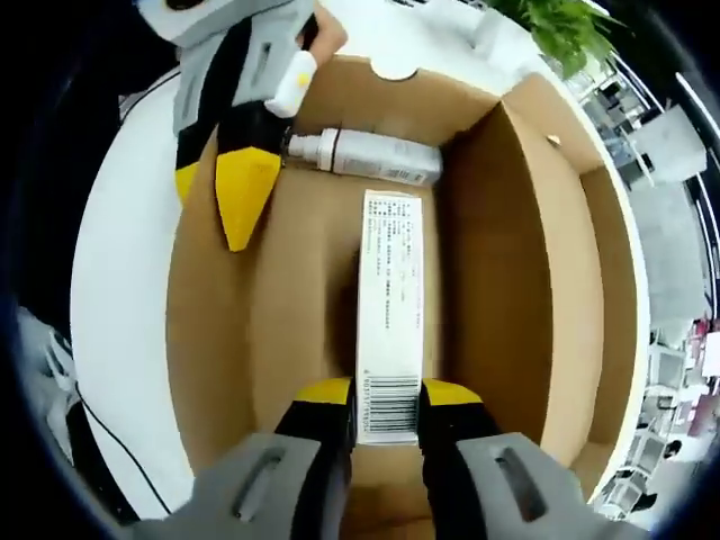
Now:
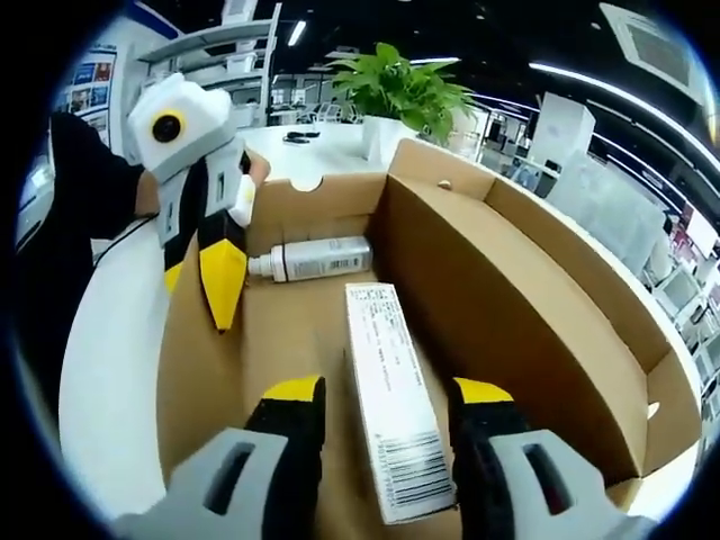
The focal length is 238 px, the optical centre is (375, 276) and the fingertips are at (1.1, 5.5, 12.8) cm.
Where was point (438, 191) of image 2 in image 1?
[542, 143]
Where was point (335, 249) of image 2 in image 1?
[400, 154]
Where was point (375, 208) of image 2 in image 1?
[467, 128]
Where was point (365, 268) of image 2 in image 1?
[424, 185]
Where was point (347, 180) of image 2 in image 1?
[446, 87]
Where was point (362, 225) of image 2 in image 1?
[444, 139]
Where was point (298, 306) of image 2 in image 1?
[335, 207]
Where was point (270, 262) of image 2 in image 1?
[317, 146]
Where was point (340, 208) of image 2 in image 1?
[425, 112]
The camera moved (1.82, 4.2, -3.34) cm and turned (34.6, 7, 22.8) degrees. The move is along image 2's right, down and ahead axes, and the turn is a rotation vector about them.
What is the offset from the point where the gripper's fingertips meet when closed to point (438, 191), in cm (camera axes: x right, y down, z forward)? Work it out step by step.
In image 1: (542, 143)
Lens distortion: too large to triangulate
Estimated depth: about 21.5 cm
Right of the camera: about 6.1 cm
Down from the camera: about -8.3 cm
Offset = (right, down, depth) - fingertips = (6.1, -8.3, 21.5) - (1.1, 5.5, 12.8) = (5.0, -13.8, 8.7) cm
If I closed now, would that point be between the fingertips? no
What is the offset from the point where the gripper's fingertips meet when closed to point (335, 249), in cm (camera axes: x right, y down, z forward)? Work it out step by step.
In image 1: (400, 154)
Lens distortion: too large to triangulate
Estimated depth: about 21.0 cm
Right of the camera = (x - centre x) * depth / focal length = (335 - 375) * 21.0 / 238 = -3.5 cm
Down from the camera = (y - centre y) * depth / focal length = (249 - 276) * 21.0 / 238 = -2.4 cm
Offset = (right, down, depth) - fingertips = (-3.5, -2.4, 21.0) - (1.1, 5.5, 12.8) = (-4.6, -7.9, 8.2) cm
If I closed now, would that point be between the fingertips? no
